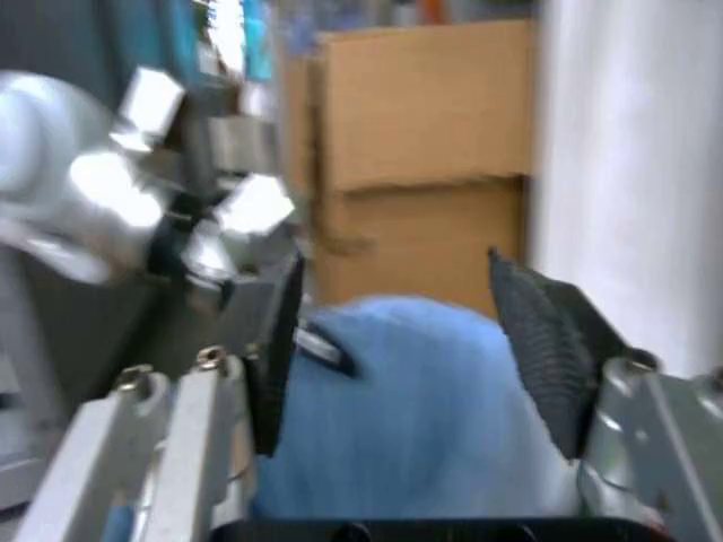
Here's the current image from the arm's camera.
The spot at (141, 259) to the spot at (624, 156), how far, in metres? Approximately 0.521 m.
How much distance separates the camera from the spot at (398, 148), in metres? Around 0.560 m.
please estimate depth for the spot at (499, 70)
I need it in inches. Estimated at 21.7 in.
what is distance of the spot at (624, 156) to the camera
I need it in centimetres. Looks like 43.2 cm.
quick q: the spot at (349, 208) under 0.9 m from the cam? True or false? True
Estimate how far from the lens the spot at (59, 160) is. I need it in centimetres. Close to 27.2 cm.
